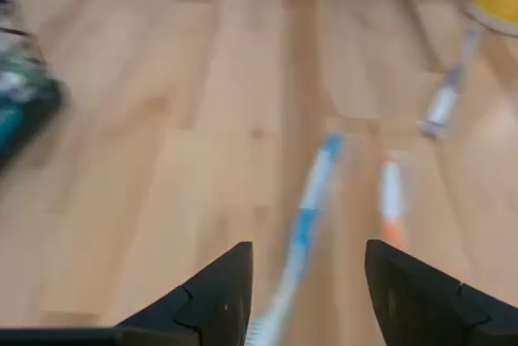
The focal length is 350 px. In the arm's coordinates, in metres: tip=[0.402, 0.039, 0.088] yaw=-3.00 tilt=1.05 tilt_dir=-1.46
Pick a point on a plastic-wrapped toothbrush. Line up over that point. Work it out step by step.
Plastic-wrapped toothbrush: pixel (265, 330)
Where the gripper would land: (292, 343)
Error right in the image ~ -0.015 m
Error up in the image ~ 0.003 m
Image right, in the arm's axes = (cos(yaw), sin(yaw)) = (cos(-3.00), sin(-3.00)) = (-0.990, -0.141)
Image up, in the arm's axes = (-sin(yaw), cos(yaw)) = (0.141, -0.990)
Move = error right * image right + error up * image up = -0.015 * (-0.990, -0.141) + 0.003 * (0.141, -0.990) = (0.015, -0.001) m
Goal = tip + move = (0.402, 0.039) + (0.015, -0.001) = (0.417, 0.038) m
Distance to move = sqrt(0.015**2 + (-0.001)**2) = 0.015 m
Lined up before moving (within 0.02 m)? 0.015 < 0.02, so yes
